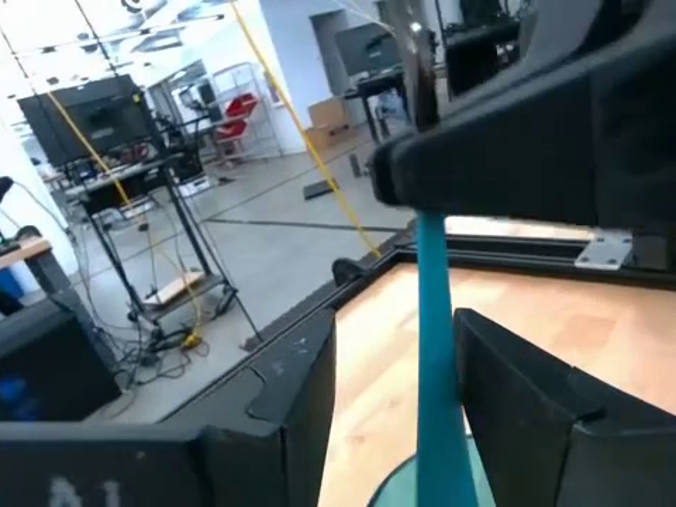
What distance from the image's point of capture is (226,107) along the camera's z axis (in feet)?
19.815

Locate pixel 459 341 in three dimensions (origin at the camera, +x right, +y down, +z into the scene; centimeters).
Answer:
(2.6, 1.9, 9.8)

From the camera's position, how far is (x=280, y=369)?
0.246 ft

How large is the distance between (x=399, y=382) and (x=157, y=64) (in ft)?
19.391

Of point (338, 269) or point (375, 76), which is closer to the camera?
point (338, 269)

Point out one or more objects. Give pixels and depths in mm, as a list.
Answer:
- slim light blue handle (435, 368): 96 mm

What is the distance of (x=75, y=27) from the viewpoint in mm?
4225

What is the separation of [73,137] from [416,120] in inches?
107.65

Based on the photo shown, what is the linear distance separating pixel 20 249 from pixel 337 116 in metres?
5.283

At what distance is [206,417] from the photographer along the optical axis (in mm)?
60

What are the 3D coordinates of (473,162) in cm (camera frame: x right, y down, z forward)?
(2.3, -1.5, 7.6)

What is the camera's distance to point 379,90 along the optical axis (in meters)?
4.615

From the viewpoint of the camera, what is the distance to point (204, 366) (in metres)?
2.432

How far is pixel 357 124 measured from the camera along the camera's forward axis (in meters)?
6.807

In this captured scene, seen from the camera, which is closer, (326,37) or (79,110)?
(79,110)

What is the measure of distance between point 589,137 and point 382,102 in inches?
204.52

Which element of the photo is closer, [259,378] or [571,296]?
[259,378]

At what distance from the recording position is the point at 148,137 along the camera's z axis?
251.1 centimetres
